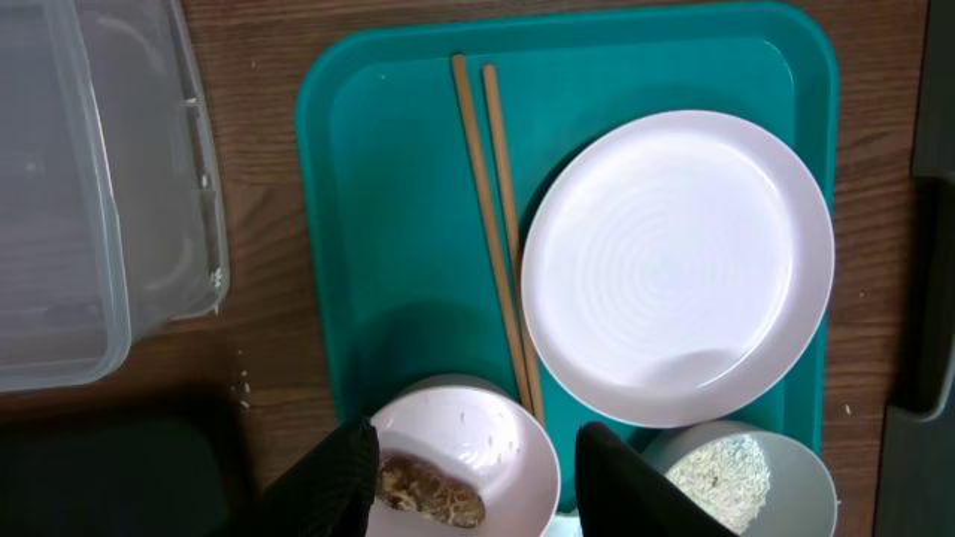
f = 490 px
Q: distance between the teal tray at (599, 69) and the bowl at (452, 424)? (in centimetres) Leave out the unit.
Answer: 22.8
Judging by the image, how wide do you think the white plate at (681, 248) is? (in centimetres) Leave out the unit.
Answer: 18.6
Estimate the distance from the camera to the teal tray. (in centimetres) Leave out the unit.
Answer: 27.5
Give me the range from the camera to the bowl at (452, 424). (in centimetres) Leave out the unit.
Answer: 30.1
